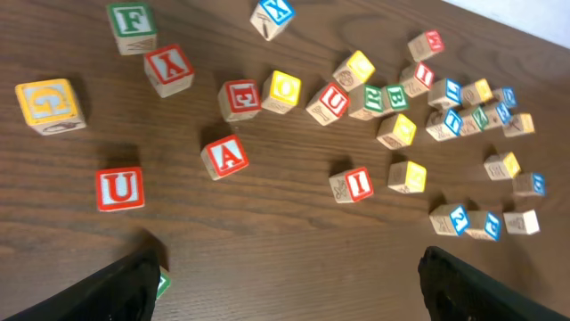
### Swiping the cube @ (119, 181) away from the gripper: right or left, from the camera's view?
Left

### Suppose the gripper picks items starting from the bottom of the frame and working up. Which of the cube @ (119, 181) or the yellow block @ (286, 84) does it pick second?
The yellow block

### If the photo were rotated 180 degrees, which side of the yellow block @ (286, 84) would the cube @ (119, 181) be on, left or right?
Right

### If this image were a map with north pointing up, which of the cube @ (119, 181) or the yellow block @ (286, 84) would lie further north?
The yellow block

